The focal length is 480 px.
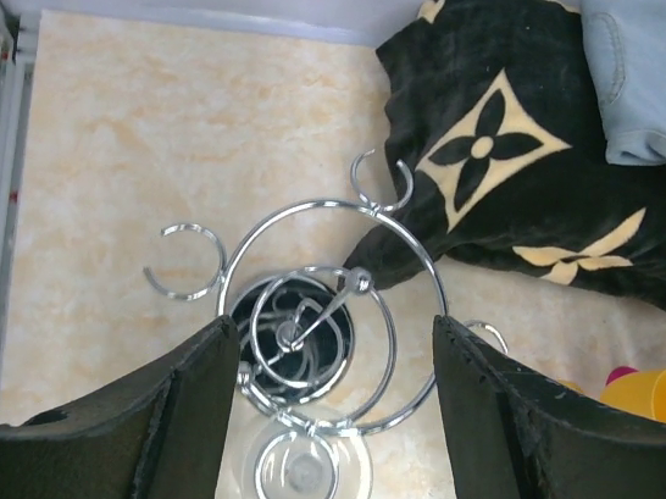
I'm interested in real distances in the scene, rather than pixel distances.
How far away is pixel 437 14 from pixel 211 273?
40.0 centimetres

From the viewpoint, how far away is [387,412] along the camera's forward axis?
0.518 m

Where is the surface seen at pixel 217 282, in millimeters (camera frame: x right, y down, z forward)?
(-125, 36, 515)

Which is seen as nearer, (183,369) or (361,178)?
(183,369)

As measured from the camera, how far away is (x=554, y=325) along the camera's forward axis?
1.989ft

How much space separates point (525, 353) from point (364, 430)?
15.45 inches

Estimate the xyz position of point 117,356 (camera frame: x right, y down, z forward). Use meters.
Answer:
(-0.215, 0.107, 0.471)

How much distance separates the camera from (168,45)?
59.7 cm

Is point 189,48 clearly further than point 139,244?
Yes

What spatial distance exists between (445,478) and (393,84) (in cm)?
46.7

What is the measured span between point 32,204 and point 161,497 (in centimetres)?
51.0

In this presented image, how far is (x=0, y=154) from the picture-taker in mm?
519

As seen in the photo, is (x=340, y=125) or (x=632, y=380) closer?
(x=632, y=380)

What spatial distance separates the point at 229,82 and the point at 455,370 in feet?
1.842

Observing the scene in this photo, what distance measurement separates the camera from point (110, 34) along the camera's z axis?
58.2 cm

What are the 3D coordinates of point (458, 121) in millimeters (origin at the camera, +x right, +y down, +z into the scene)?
(125, -128, 482)

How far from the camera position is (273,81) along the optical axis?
0.617 meters

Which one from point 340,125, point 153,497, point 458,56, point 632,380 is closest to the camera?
point 153,497

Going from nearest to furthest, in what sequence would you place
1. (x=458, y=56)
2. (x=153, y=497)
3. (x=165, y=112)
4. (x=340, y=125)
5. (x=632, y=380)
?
(x=153, y=497) → (x=632, y=380) → (x=458, y=56) → (x=165, y=112) → (x=340, y=125)

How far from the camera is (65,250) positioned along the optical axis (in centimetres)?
49.1

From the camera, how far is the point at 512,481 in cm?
8.0

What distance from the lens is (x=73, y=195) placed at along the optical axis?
0.511 m

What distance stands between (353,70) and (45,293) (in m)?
0.463
